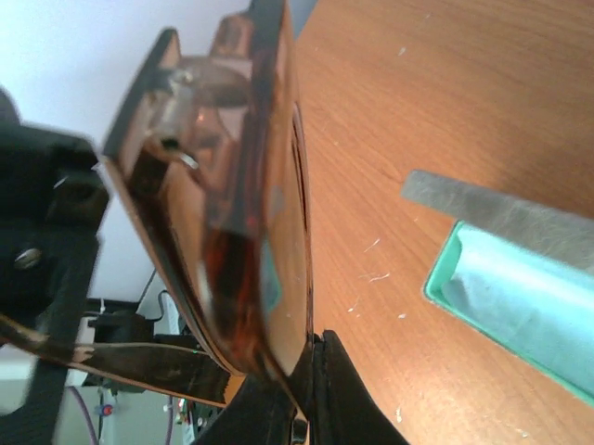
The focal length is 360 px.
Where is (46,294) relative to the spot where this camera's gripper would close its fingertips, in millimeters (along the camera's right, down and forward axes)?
(-92, -6, 34)

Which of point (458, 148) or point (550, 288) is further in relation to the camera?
point (458, 148)

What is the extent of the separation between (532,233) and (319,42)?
0.41 metres

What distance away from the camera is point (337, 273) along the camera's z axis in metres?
0.34

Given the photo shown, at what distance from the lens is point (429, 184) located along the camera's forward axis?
18.4 centimetres

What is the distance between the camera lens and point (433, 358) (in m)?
0.25

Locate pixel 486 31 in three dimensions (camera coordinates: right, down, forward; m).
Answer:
(0.144, -0.143, 0.272)

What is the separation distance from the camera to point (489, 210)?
0.16 metres

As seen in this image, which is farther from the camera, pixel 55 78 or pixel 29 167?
pixel 55 78

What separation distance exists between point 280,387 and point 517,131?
24.5 cm

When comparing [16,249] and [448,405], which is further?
[448,405]

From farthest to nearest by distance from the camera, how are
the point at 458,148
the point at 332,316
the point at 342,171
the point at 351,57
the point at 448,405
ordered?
1. the point at 351,57
2. the point at 342,171
3. the point at 332,316
4. the point at 458,148
5. the point at 448,405

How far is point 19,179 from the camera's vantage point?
130 mm

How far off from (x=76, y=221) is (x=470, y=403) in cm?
23.8

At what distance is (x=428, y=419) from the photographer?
0.789 feet

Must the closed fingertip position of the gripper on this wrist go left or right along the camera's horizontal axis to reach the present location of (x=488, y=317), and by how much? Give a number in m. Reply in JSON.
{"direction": "right", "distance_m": 0.113}

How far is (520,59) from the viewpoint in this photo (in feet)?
0.81

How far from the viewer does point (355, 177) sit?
1.157 feet

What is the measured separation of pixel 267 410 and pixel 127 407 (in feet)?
2.68

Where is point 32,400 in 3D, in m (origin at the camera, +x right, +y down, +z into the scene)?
(-0.074, 0.050, 0.101)

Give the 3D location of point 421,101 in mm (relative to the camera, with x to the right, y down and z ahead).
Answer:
(106, -102, 308)

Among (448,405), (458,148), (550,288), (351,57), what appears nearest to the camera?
(550,288)

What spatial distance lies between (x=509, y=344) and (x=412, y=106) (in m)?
0.20

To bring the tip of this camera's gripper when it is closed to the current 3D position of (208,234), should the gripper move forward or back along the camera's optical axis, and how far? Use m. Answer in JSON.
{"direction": "back", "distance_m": 0.037}

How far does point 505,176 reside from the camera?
0.24m

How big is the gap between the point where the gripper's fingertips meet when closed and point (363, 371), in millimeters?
222

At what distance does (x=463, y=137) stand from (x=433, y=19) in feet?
0.41
